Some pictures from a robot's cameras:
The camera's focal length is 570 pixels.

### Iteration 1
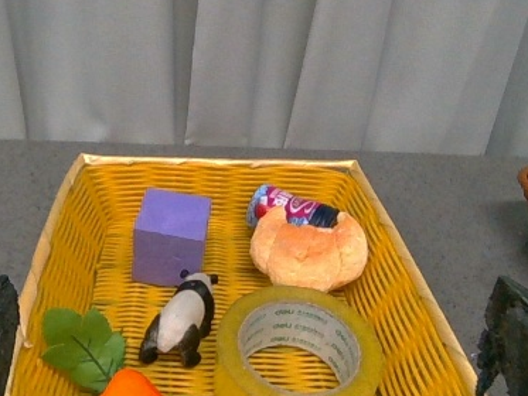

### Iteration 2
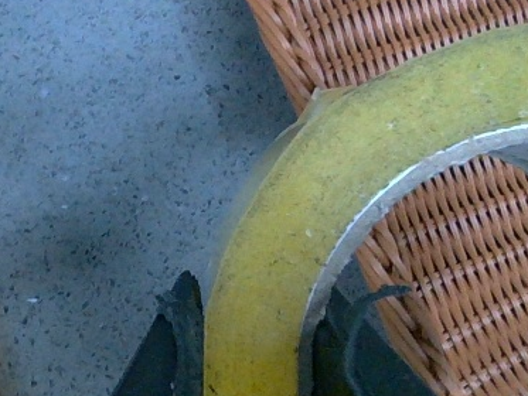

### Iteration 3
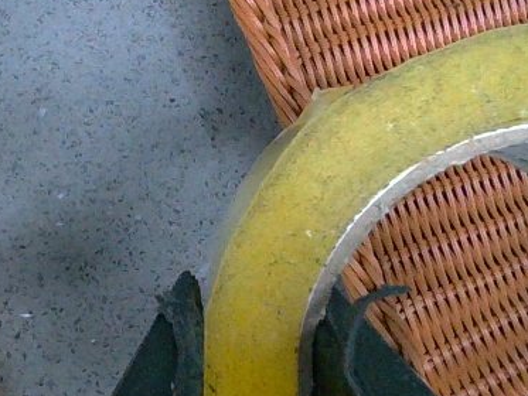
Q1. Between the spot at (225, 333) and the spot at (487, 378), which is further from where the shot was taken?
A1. Of the spot at (487, 378) and the spot at (225, 333), the one farther from the camera is the spot at (487, 378).

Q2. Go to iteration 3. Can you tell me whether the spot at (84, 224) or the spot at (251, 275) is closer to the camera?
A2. Between the spot at (84, 224) and the spot at (251, 275), the one that comes first in depth is the spot at (251, 275).

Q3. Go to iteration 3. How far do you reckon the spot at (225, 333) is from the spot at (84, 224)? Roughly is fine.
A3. Measured in 3D, the distance from the spot at (225, 333) to the spot at (84, 224) is 0.18 metres.

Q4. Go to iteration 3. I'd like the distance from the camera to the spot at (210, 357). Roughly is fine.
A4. Looking through the camera, the spot at (210, 357) is about 0.09 metres away.

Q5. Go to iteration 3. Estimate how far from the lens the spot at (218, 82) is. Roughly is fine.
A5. From where the picture was taken, the spot at (218, 82) is about 0.29 metres away.

